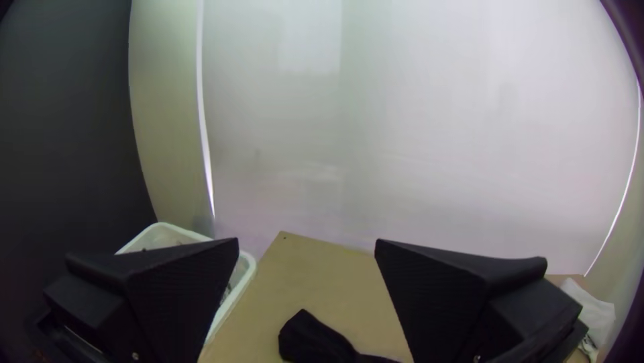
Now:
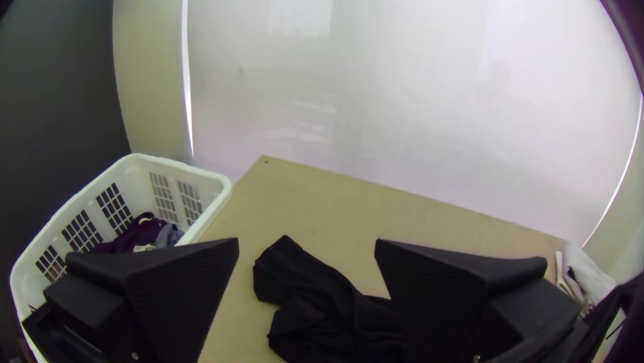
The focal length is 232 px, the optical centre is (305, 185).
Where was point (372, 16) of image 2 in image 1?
[375, 99]
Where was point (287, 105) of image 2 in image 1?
[301, 183]
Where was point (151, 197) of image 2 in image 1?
hidden
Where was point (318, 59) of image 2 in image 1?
[328, 142]
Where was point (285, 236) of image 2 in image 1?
[303, 309]
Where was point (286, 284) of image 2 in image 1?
[304, 349]
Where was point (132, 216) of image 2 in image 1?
hidden
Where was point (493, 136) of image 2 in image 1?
[490, 197]
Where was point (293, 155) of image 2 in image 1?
[308, 226]
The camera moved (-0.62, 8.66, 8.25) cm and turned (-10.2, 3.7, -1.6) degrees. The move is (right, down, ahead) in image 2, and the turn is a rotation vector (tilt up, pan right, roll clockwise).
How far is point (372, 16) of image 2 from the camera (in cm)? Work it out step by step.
Match in image 1: (375, 99)
Lens distortion: too large to triangulate
Depth by eye ≈ 41.3 cm
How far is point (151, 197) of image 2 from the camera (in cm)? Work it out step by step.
Match in image 1: hidden, so can't triangulate
Depth by eye ≈ 57.2 cm
